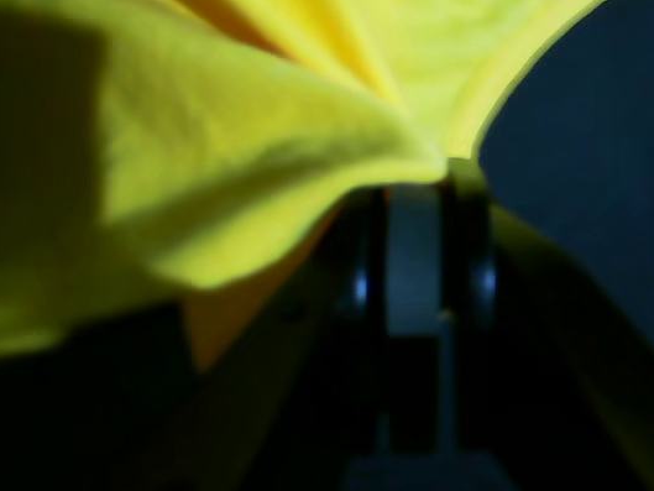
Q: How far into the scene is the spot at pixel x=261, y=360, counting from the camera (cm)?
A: 7.5 cm.
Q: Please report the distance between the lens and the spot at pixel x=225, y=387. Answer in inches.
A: 2.8 in.
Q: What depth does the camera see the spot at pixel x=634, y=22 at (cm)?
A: 34.8 cm.
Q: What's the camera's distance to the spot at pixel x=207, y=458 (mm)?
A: 62 mm.
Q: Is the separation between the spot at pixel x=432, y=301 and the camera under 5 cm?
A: No.
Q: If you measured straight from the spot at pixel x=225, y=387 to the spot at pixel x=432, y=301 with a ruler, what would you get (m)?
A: 0.034 m.
